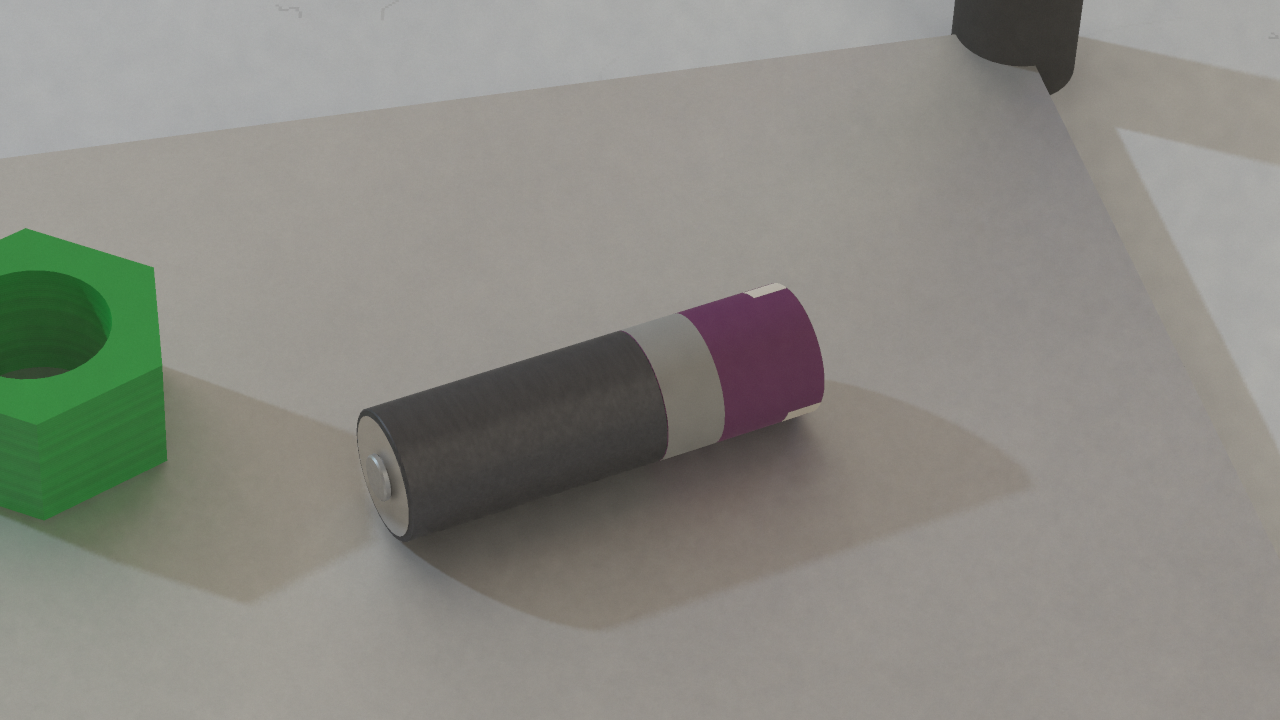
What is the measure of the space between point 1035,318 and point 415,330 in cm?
10.0

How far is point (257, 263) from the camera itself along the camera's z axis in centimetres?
70.3

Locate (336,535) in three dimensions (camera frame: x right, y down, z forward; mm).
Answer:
(-46, 27, 659)

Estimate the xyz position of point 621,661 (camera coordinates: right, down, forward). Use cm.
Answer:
(-0.3, 4.4, 64.2)

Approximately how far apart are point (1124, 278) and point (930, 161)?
4.1cm

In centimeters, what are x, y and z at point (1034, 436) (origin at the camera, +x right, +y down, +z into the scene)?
(6.2, 1.2, 68.0)

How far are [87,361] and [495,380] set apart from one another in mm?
61

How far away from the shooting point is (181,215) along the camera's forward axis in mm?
711

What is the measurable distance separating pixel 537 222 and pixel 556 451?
0.231 feet

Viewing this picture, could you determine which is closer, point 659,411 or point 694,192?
point 659,411

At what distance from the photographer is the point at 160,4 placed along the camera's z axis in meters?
0.763

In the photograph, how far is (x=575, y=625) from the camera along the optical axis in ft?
2.122

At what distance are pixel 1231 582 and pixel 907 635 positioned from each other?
51mm

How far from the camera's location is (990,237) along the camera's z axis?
2.344 feet

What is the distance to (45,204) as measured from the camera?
2.335 feet

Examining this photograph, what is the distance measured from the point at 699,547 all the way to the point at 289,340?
3.07 inches

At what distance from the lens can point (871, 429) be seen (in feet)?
2.231

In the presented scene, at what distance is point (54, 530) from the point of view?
25.87 inches

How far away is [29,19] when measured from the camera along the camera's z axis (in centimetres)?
75.9

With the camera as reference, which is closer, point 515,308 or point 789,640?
point 789,640
